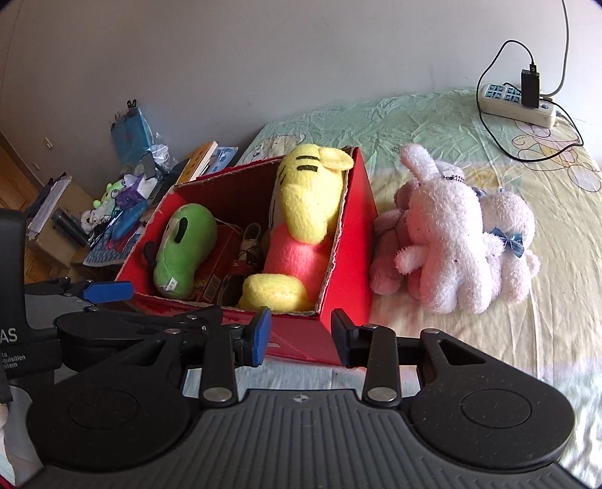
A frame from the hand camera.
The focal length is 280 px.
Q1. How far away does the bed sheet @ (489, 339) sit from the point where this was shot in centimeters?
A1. Around 21.7 cm

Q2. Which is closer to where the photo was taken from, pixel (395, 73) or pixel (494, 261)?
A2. Pixel (494, 261)

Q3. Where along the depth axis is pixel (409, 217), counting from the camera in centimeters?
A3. Around 25.0 cm

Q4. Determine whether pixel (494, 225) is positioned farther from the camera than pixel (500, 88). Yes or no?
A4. No

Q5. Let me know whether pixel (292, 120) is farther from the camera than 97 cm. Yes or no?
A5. No

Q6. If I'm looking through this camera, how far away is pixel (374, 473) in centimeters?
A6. Around 3.4 cm

